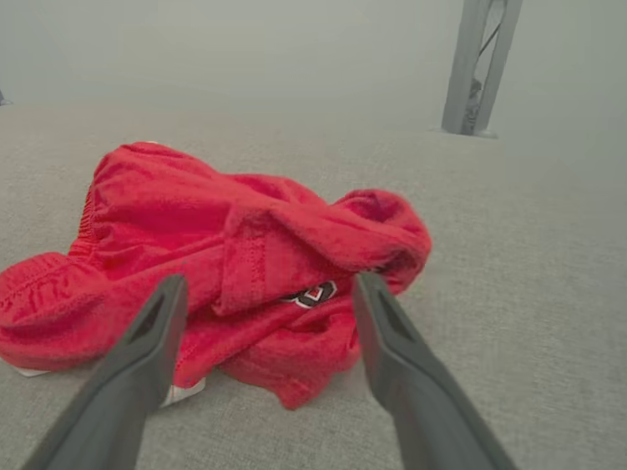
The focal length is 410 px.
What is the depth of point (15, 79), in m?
0.923
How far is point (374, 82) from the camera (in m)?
0.666
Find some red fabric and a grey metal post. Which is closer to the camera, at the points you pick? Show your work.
Red fabric: pixel (244, 232), depth ≈ 18.0 cm
Grey metal post: pixel (477, 97), depth ≈ 63.9 cm
Compare the depths: 18.0 < 63.9
Closer to the camera: red fabric
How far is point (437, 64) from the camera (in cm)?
61.8
